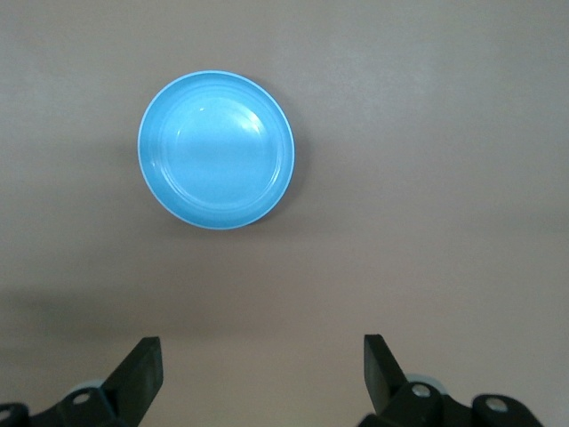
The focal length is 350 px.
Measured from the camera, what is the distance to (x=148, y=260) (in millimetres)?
498

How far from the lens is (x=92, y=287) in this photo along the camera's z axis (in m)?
0.51

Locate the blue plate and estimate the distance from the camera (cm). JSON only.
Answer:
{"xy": [216, 149], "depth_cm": 44.8}

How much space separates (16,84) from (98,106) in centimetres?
10.6

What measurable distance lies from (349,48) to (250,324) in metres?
0.41

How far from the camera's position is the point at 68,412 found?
0.317ft

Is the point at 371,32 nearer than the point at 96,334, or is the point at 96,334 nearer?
the point at 371,32

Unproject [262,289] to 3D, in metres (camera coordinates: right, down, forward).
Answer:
(-0.035, 0.110, 0.507)

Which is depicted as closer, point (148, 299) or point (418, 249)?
point (418, 249)

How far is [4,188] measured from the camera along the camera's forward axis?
0.47 m

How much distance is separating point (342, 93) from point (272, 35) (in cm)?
11.1

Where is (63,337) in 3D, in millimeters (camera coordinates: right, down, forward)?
(-353, 194, 539)

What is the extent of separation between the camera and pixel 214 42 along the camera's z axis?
418 mm

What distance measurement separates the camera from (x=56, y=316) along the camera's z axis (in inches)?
20.79

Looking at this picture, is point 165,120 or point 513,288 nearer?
point 165,120

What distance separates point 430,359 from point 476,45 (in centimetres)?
44.7

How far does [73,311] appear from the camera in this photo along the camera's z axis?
52.5 cm

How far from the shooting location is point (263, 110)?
0.43m
